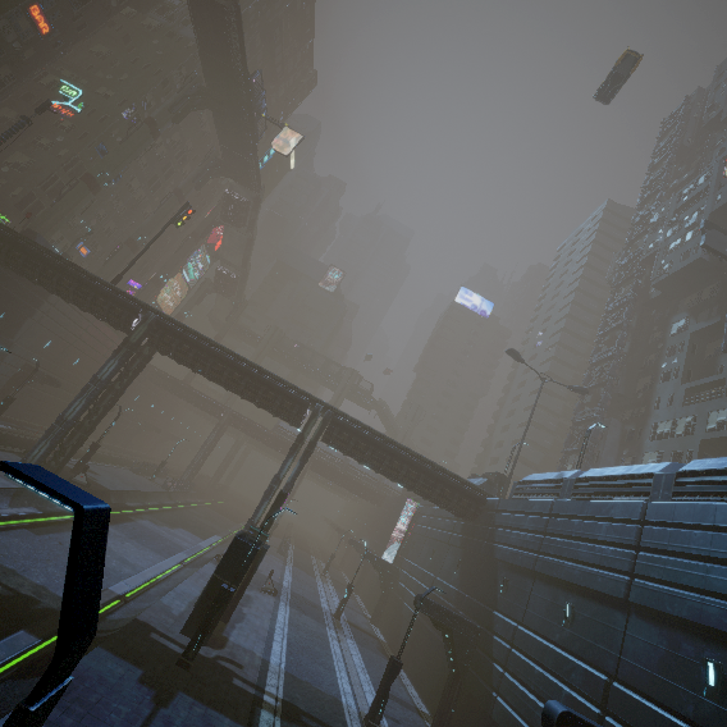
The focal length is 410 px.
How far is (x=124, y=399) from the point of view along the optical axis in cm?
5939

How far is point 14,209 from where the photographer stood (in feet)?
132

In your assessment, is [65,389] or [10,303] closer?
[10,303]

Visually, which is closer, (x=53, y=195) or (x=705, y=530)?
(x=705, y=530)

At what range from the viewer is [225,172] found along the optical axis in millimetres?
55917

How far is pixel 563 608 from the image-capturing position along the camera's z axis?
16724 mm

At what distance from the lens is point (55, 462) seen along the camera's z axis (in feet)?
90.0

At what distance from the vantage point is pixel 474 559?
86.4ft

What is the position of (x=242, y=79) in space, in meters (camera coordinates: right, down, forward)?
(-12.55, -29.69, 41.99)

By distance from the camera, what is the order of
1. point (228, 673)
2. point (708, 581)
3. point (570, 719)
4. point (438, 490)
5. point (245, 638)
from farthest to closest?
point (438, 490), point (245, 638), point (228, 673), point (708, 581), point (570, 719)

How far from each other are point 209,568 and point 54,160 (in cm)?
4266

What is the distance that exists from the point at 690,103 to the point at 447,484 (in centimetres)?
7466

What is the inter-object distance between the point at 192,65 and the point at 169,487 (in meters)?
51.2

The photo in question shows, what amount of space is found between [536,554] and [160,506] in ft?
118

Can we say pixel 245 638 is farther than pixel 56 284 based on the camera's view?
No

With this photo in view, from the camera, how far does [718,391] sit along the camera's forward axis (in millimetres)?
32294

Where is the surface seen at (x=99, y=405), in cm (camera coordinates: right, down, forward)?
(-1834, 281, 2946)

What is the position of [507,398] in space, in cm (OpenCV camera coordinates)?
(2723, 646, 7636)

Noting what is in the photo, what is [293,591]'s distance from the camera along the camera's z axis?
32.9 meters

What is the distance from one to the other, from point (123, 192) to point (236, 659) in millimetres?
56518

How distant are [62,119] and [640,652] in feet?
203

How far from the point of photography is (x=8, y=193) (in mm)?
40142

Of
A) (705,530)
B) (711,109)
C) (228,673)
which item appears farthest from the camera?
(711,109)
